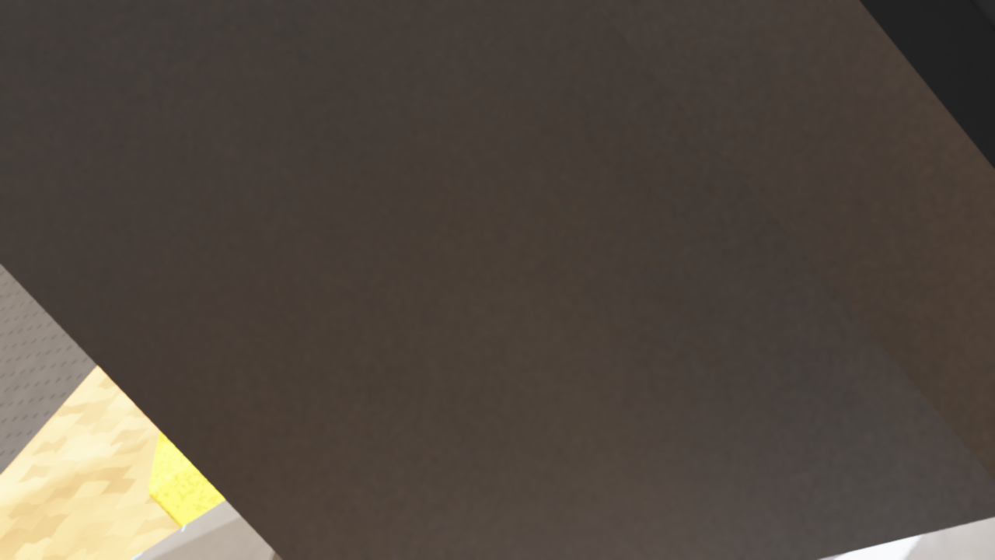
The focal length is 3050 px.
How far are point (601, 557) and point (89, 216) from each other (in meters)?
0.16

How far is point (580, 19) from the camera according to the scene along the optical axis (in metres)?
0.65

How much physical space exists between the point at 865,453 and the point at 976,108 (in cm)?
13.9

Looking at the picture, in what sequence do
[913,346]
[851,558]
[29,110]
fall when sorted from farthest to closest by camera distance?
[851,558] → [29,110] → [913,346]

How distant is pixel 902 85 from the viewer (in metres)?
0.58

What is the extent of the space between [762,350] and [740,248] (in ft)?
0.10

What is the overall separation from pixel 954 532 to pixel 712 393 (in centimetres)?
19.0

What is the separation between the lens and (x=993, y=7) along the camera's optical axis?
596 millimetres

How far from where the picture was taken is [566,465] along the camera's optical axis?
0.77 m

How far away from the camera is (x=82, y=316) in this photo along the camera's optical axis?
0.82 meters

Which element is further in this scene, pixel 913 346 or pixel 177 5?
pixel 177 5

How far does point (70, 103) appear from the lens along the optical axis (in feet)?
2.49

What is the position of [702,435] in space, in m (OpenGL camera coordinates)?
(0.049, -0.037, -0.731)

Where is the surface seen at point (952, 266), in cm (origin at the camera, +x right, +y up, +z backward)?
(9.1, 0.3, -61.2)

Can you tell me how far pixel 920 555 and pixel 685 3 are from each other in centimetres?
33.1

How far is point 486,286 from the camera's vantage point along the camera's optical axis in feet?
2.40

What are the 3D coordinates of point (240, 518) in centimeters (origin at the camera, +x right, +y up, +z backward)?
(-10.4, -9.7, -123.4)

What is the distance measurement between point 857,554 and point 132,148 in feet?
0.91

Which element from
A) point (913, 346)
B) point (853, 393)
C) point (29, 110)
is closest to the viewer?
point (913, 346)

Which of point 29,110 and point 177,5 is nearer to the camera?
point 177,5

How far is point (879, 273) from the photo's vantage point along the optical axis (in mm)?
623

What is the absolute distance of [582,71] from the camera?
0.66 m
